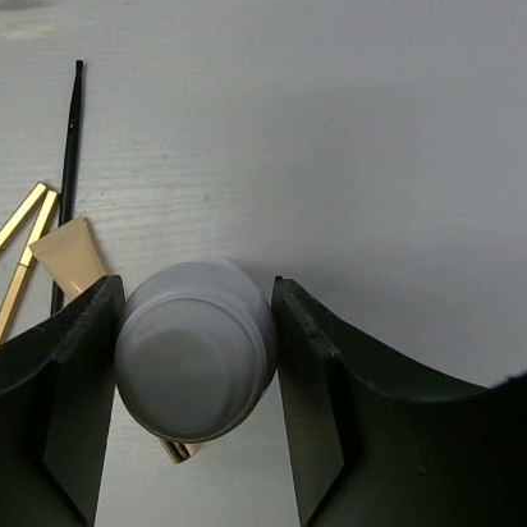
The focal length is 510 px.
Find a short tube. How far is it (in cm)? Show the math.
Location: (67, 252)
Edges: (49, 273), (95, 242)
Apparent span = √((95 − 49)² + (273 − 242)²) = 55 px
Real span ≈ 2.6 cm
Distance = focal length × real span ÷ apparent span = 510 × 2.6 ÷ 55 = 24.1 cm
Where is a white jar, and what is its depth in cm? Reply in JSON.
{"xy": [195, 354], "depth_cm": 10.1}
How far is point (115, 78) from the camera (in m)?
0.257
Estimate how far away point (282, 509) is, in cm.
24.2
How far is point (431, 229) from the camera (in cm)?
24.5
